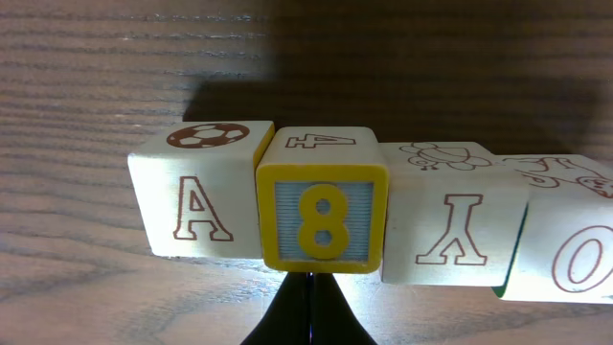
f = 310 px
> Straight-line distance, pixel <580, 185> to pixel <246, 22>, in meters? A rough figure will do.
They're about 0.09m apart.
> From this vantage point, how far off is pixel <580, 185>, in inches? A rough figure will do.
Its depth is about 3in.
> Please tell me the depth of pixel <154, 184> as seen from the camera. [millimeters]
It's roughly 73mm from the lens.
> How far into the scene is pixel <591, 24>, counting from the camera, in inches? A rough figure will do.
Somewhere near 3in.
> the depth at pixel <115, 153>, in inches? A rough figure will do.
Its depth is about 4in.
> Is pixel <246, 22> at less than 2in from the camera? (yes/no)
No
